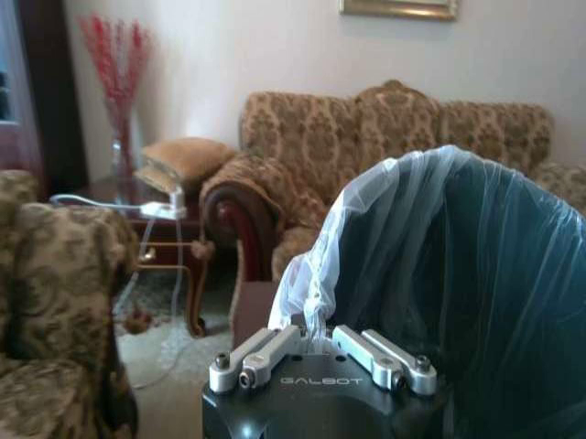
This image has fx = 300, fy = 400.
Q: Which of the trash bin at pixel (449, 273) and the spot at pixel (271, 181) is the camera farther from?
A: the spot at pixel (271, 181)
Q: Tell me if the spot at pixel (110, 168) is nearer to the camera than 3 m.
A: yes
Q: What distance is the spot at pixel (546, 60) from the camera at?
A: 2.14 m
Q: What is the true 3D distance from the spot at pixel (271, 181) to the trash bin at pixel (449, 273)?
A: 1.25 m
Q: Is it the spot at pixel (16, 48) or the spot at pixel (488, 33) that's farther from the camera?
A: the spot at pixel (488, 33)
